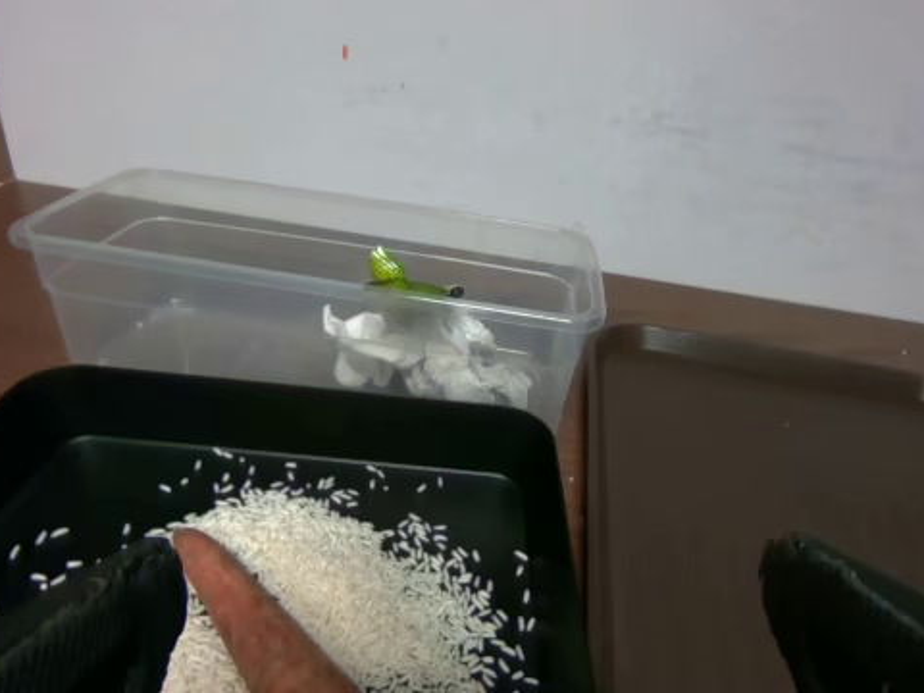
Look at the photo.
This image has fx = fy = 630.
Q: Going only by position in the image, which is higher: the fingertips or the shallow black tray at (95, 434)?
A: the shallow black tray at (95, 434)
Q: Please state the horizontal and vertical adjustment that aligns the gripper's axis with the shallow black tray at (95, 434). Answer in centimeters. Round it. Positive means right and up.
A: [-20, -12]
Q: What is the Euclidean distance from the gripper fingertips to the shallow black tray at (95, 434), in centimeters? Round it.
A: 32
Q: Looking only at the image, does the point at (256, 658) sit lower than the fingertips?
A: yes
